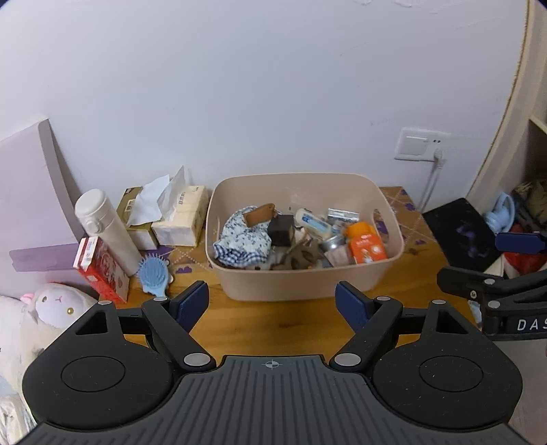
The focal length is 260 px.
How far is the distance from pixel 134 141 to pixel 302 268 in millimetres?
405

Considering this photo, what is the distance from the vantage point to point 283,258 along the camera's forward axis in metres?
0.366

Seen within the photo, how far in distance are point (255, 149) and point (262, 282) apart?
286 mm

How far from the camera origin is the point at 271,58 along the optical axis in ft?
1.218

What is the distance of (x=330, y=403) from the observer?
4.5 centimetres

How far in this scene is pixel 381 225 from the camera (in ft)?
1.578

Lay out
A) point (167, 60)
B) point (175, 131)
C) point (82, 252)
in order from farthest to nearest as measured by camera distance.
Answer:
1. point (175, 131)
2. point (167, 60)
3. point (82, 252)

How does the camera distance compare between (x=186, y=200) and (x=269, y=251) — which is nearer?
(x=269, y=251)

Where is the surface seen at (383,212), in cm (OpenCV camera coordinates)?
(19.6, -2.2, 41.9)

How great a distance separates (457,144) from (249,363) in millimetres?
755

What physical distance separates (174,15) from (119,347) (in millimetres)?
450

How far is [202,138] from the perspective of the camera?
470 mm

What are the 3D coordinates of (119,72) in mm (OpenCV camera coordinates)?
(-271, -272, 333)

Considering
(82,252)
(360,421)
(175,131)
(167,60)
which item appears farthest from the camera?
(175,131)

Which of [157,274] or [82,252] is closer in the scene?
[82,252]

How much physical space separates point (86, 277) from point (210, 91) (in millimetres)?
379

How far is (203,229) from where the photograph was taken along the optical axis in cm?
52.2

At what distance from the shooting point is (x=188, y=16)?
29.1cm

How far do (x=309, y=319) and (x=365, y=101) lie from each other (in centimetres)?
42.7

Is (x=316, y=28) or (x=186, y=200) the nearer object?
(x=316, y=28)

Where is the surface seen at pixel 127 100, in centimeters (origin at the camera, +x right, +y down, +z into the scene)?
(-26.9, -23.1, 37.6)

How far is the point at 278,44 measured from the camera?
354mm

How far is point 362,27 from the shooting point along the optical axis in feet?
1.091
